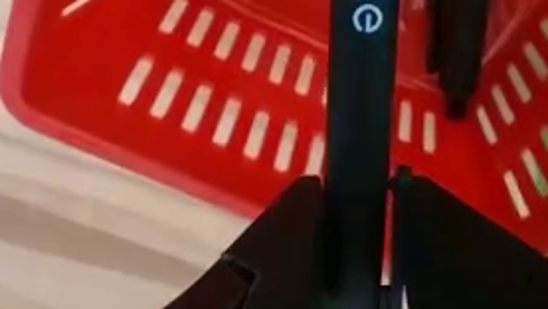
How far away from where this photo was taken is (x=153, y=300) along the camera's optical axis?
0.800ft

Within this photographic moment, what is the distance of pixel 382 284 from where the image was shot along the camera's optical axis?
0.104 m

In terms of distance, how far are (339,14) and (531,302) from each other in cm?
4.3

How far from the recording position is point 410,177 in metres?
0.105

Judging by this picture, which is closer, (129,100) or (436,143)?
(129,100)

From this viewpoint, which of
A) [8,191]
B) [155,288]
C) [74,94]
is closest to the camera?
[74,94]

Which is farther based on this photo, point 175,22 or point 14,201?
point 14,201

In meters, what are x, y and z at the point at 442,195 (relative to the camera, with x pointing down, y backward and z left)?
(0.006, -0.096, -0.025)

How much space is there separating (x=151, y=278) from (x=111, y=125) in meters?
0.119

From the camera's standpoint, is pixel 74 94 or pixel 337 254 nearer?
pixel 337 254

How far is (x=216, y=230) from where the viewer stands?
21.9cm

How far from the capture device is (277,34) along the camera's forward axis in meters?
0.164

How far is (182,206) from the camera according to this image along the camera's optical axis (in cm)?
21.4

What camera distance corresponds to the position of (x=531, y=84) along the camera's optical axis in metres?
0.148

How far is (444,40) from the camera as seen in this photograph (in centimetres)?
15.4

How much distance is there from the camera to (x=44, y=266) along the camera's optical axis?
0.785 feet

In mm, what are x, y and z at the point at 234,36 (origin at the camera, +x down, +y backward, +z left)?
(-29, -157, 10)

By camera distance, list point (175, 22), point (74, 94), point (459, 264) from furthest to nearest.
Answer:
1. point (175, 22)
2. point (74, 94)
3. point (459, 264)

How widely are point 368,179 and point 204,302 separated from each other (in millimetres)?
36

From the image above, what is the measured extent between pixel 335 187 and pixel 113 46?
0.219 ft

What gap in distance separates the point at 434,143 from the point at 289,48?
4.3 centimetres

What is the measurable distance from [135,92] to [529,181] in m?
0.087

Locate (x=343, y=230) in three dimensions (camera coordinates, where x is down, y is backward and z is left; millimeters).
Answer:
(11, -96, -10)
